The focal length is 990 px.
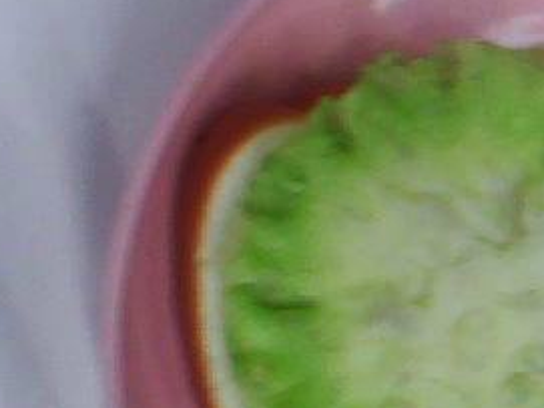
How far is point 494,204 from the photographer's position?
21.8 cm

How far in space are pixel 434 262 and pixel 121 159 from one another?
0.074m

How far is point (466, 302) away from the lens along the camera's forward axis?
8.63 inches

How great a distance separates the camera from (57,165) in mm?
222

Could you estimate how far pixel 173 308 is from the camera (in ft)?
0.716

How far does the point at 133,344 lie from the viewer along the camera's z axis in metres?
0.211

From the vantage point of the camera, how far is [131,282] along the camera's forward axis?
0.208 metres

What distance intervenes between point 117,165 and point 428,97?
0.072m

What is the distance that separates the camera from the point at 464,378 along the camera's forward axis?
0.723 feet

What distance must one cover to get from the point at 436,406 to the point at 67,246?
0.089 m

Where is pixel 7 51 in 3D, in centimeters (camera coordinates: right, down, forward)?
(-5.8, -3.4, 21.6)

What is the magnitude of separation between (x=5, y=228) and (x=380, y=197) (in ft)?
0.273

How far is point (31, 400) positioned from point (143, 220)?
0.180 ft

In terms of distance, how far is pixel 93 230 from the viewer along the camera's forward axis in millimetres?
226

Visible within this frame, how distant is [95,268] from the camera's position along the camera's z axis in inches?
8.95

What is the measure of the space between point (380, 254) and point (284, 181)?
0.087 ft

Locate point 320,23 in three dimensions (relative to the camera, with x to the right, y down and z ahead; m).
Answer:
(0.011, -0.041, 0.223)

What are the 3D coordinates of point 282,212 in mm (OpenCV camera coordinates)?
(2, 2, 207)
